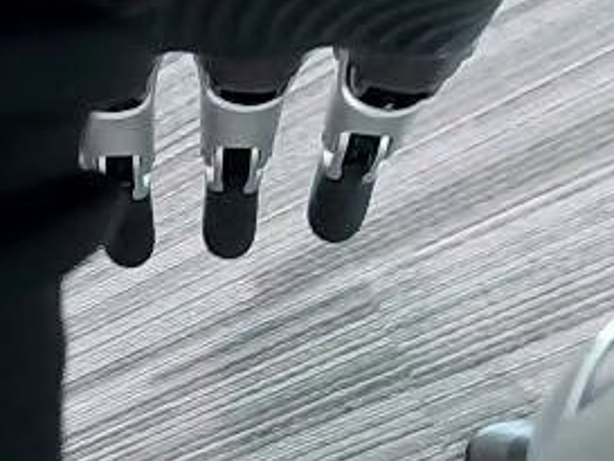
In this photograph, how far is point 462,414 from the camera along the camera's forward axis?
55.1cm

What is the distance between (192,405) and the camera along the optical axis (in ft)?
1.923

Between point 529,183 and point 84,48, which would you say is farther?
point 529,183

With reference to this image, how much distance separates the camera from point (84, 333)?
0.620 metres

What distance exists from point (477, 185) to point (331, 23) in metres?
0.545

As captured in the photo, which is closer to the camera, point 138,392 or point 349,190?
point 349,190

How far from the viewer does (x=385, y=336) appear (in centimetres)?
57.5

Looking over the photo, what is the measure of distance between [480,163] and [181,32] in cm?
55.8

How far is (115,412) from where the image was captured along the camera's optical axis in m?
0.597

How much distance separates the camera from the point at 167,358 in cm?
60.0

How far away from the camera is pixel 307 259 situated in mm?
602

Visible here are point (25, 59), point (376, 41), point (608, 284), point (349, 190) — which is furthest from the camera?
point (608, 284)

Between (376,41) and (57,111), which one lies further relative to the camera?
(376,41)

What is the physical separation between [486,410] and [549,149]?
21.3 centimetres

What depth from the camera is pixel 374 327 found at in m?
0.578

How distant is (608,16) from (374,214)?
23.7cm

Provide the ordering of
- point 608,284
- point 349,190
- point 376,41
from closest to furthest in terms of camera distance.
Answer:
point 376,41 → point 349,190 → point 608,284

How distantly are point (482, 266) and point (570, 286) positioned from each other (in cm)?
6.3

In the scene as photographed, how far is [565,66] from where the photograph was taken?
60.6 cm

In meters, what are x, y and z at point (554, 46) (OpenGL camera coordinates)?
(0.194, 0.147, -0.612)

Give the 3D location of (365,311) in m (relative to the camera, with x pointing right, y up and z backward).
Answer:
(0.047, -0.069, -0.583)

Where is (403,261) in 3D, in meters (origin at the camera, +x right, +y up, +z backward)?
(0.077, -0.028, -0.588)

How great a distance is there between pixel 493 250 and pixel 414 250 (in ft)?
0.194
